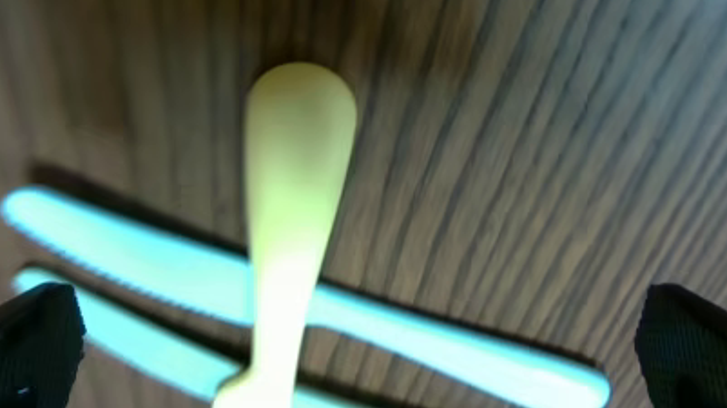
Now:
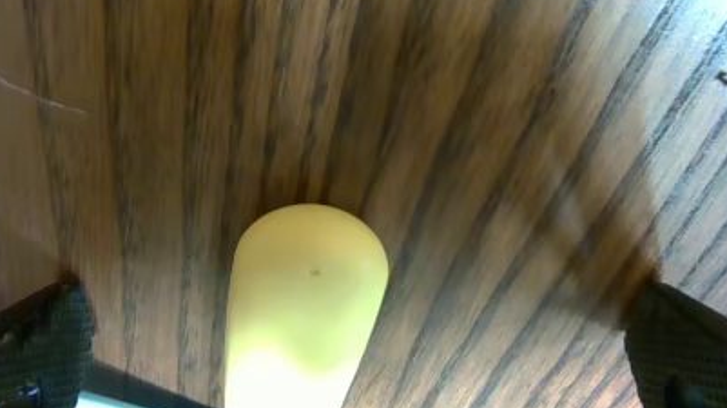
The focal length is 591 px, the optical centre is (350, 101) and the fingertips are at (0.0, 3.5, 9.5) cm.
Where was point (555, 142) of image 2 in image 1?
[467, 9]
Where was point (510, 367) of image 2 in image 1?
[462, 195]
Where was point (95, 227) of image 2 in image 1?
[147, 91]
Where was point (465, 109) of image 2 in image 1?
out of view
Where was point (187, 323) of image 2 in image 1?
[218, 171]
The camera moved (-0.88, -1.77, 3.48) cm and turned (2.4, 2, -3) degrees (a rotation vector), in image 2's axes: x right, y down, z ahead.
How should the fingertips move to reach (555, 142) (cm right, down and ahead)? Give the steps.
Same point in image 1: (467, 9)
Lens distortion: small
With the camera's turn undone = (467, 9) rotated by (-2.4, -2, 3) degrees = (449, 40)
Shift in x = 449 − 555 = -106 px
Pixels from centre = 449 − 350 = 99 px
Depth = (focal length × move right − pixels from centre × move ahead) ÷ shift = (591 × (-0.88) − 99 × 3.48) ÷ (-106) = (-520.08 − 344.52) ÷ (-106) = -864.6 ÷ (-106) = 8.2 cm
Right of the camera = (x − centre x) × depth ÷ focal length = (555 − 350) × 8.2 ÷ 591 = 2.8 cm
Down from the camera = (y − centre y) × depth ÷ focal length = (142 − 101) × 8.2 ÷ 591 = 0.6 cm
From the fingertips = (right, down, depth) − fingertips = (2.8, 0.6, 8.2) − (0.0, 3.5, 9.5) = (2.8, -2.9, -1.3) cm
Between the fingers? no
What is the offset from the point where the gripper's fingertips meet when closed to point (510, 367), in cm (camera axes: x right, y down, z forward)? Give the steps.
Same point in image 1: (462, 195)
Lens distortion: small
With the camera's turn undone = (462, 195) rotated by (-2.4, -2, 3) degrees = (436, 225)
Shift in y = 225 − 367 = -142 px
Pixels from centre = 225 − 101 = 124 px
Depth = (focal length × move down − pixels from centre × move ahead) ÷ shift = (591 × (-1.77) − 124 × 3.48) ÷ (-142) = (-1046.07 − 431.52) ÷ (-142) = -1477.59 ÷ (-142) = 10.4 cm
Right of the camera = (x − centre x) × depth ÷ focal length = (510 − 350) × 10.4 ÷ 591 = 2.8 cm
Down from the camera = (y − centre y) × depth ÷ focal length = (367 − 101) × 10.4 ÷ 591 = 4.7 cm
From the fingertips = (right, down, depth) − fingertips = (2.8, 4.7, 10.4) − (0.0, 3.5, 9.5) = (2.8, 1.2, 0.9) cm
Between the fingers? maybe
